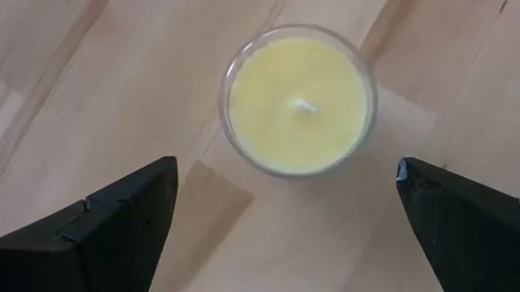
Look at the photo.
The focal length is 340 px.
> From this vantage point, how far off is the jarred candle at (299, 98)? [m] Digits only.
0.118
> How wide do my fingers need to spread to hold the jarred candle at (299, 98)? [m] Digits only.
0.052
